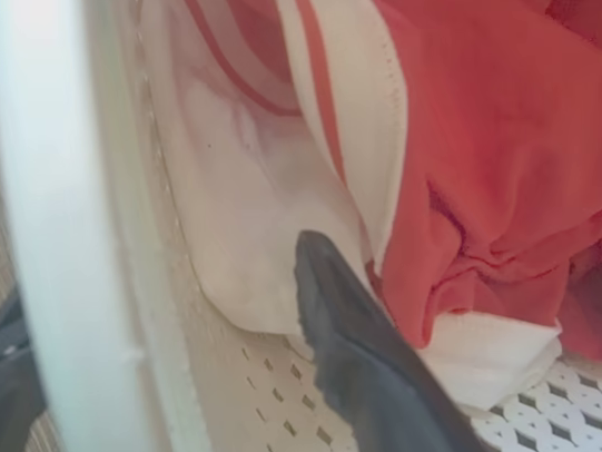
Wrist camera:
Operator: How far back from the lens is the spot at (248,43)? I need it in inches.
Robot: It's 5.5 inches away.
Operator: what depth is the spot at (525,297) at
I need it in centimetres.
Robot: Approximately 19.1 centimetres.
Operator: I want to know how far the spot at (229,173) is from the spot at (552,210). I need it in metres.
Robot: Straight line: 0.091 metres.
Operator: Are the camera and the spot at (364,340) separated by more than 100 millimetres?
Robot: No
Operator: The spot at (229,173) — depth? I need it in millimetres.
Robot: About 153 millimetres from the camera.
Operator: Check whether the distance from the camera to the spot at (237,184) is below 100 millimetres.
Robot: No
